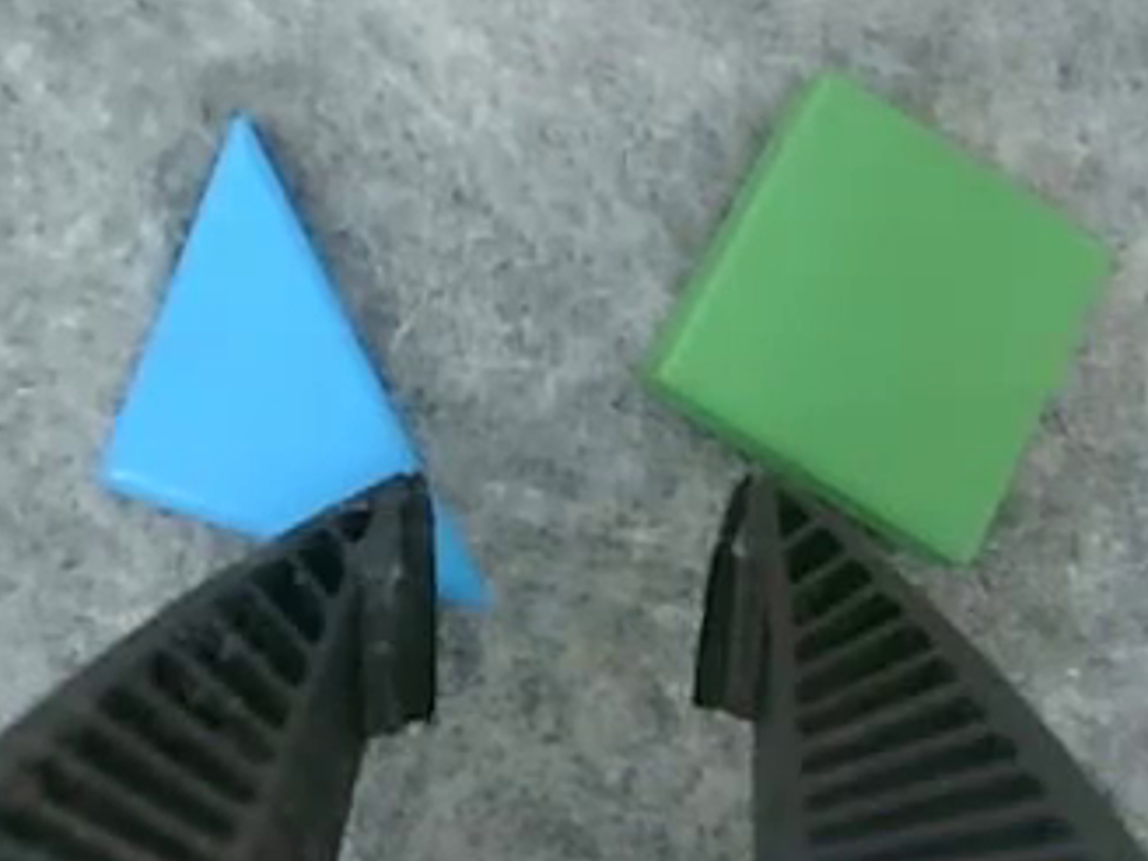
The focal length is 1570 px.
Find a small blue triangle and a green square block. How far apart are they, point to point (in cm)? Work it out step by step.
Small blue triangle: pixel (253, 425), depth ~ 13.7 cm
Green square block: pixel (876, 327), depth ~ 15.0 cm
Gap across the image ~ 5.7 cm
Depth gap = 15.0 - 13.7 = 1.3 cm
Total distance = sqrt(gap across the image**2 + depth gap**2) = sqrt(5.7**2 + 1.3**2) = 5.8 cm
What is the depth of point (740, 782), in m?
0.15
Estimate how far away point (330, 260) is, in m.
0.15
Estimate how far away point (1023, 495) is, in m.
0.16
